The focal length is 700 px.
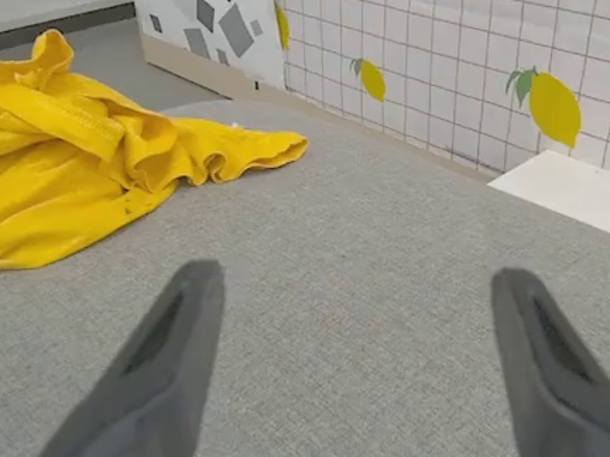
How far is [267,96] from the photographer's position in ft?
4.752

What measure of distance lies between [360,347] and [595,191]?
0.672m

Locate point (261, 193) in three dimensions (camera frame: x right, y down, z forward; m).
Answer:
(-0.026, -0.022, 0.442)

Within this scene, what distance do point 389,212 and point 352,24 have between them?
822 millimetres

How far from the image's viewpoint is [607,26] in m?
0.839

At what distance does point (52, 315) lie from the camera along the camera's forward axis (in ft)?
1.132

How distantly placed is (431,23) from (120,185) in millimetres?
740

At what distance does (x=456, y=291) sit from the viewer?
34.6 centimetres

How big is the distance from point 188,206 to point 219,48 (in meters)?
1.128

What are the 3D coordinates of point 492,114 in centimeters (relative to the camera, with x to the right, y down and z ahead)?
(28.0, -16.9, 102.6)

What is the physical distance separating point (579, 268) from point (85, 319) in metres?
0.254

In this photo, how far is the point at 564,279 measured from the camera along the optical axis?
35.5 centimetres

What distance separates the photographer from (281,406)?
0.931ft

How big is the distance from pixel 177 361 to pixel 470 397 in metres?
0.214

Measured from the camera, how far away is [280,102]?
1426 mm

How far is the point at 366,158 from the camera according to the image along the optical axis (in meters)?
0.492

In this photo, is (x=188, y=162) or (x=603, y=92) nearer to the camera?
(x=188, y=162)

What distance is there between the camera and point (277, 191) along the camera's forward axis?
446mm

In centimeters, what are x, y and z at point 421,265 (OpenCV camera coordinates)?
(6.2, 2.0, 36.7)
